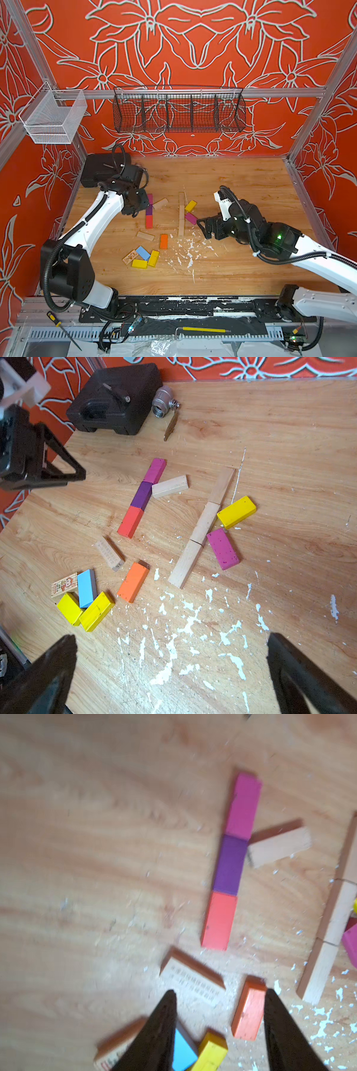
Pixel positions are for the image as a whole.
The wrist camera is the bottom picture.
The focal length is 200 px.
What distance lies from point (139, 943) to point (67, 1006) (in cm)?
9.9

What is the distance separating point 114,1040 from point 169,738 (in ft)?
1.03

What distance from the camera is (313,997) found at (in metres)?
0.23

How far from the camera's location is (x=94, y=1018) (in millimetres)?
251

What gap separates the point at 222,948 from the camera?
0.22 meters

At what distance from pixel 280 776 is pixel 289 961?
21.4 cm

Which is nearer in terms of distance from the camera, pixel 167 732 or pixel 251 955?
pixel 167 732

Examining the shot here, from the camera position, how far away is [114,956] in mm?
241

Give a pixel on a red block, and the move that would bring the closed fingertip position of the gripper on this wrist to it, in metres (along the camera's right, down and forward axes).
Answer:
(220, 920), offset (0.028, -0.018, 0.124)

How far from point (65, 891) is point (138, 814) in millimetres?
106

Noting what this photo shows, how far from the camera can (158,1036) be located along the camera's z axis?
7.5 cm

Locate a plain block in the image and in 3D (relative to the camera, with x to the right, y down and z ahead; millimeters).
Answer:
(278, 847), at (114, -48, 206)

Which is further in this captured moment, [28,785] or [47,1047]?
[47,1047]

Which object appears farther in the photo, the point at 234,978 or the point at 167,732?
the point at 234,978

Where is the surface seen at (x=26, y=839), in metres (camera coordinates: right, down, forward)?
(-0.143, -0.049, 0.228)

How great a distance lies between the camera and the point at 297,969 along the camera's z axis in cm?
23.8

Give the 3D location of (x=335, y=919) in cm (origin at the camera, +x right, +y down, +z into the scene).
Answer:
(19.5, 3.2, 21.5)

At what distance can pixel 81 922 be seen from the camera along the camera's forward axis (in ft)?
0.78

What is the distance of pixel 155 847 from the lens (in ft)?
0.74
